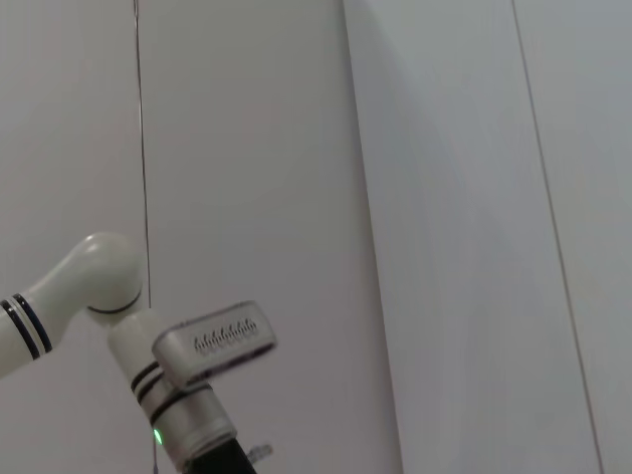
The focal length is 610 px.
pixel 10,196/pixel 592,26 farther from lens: pixel 10,196
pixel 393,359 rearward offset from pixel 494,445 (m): 0.215
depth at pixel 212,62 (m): 0.946
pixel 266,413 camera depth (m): 0.877
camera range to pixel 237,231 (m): 0.912
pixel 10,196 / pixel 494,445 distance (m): 0.688
